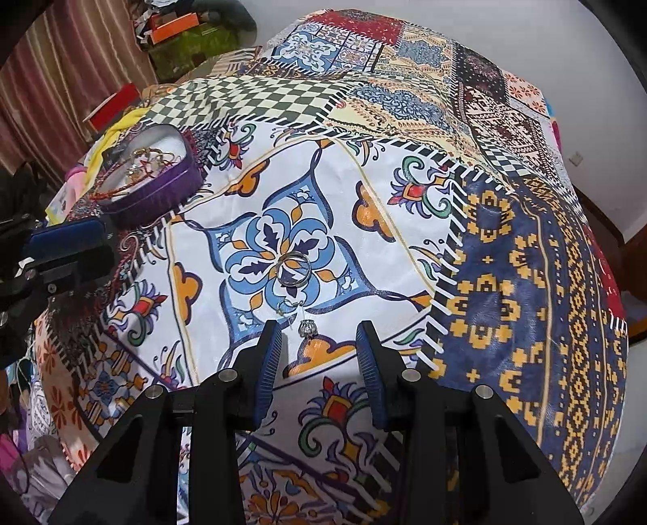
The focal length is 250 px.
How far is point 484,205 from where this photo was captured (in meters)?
0.141

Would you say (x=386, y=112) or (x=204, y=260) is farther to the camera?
(x=386, y=112)

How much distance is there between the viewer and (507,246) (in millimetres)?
118

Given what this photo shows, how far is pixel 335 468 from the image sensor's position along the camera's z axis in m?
0.079

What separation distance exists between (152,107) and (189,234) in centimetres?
22.5

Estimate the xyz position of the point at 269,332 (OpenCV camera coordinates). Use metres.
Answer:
(-0.020, 0.029, 0.108)

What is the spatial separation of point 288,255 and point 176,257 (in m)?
0.080

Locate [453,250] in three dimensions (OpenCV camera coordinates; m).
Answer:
(0.085, -0.010, 0.138)

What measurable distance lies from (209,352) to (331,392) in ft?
0.235

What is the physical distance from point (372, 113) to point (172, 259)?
19.7cm

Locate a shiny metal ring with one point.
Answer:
(294, 269)

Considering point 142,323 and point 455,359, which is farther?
point 142,323

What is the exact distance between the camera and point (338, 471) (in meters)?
0.078

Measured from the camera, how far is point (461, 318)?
0.360 feet

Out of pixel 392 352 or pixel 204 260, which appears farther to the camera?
pixel 204 260

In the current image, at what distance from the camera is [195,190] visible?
0.594 ft

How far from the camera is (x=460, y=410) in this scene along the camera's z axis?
61 mm

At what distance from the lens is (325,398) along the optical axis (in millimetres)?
110
